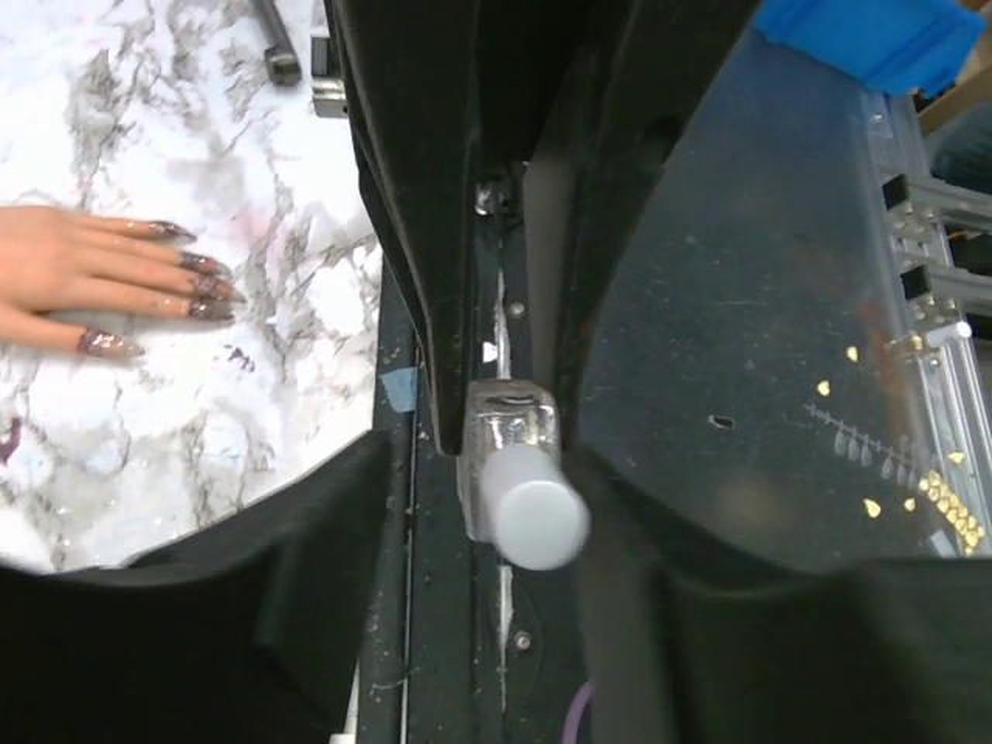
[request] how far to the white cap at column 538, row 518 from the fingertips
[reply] Roughly 2.0 inches.
